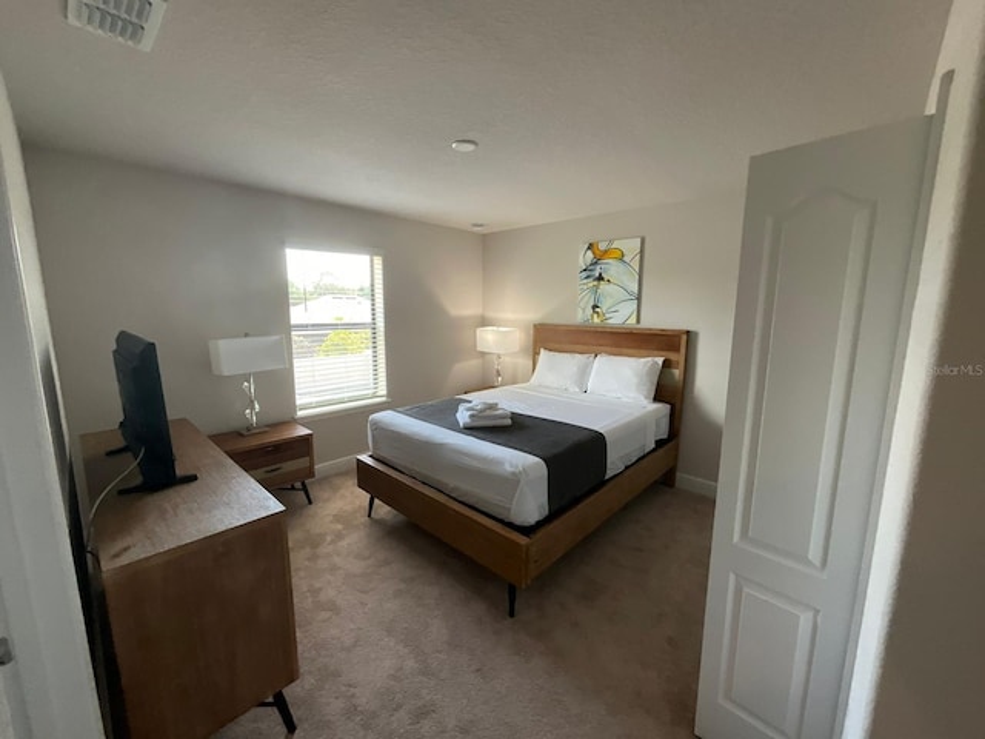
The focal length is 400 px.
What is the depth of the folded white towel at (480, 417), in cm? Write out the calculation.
Edge pixels: (456, 417), (511, 417)
True span ≈ 36.7 cm
Span in pixels = 511 - 456 = 55 px
Distance from the camera = focal length × true span / span in pixels = 400 × 36.7 / 55 = 266.9 cm
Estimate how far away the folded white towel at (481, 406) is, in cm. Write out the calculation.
Edge pixels: (462, 406), (499, 407)
True span ≈ 25.7 cm
Span in pixels = √((499 - 462)² + (407 - 406)²) = 37 px
Distance from the camera = focal length × true span / span in pixels = 400 × 25.7 / 37 = 277.8 cm
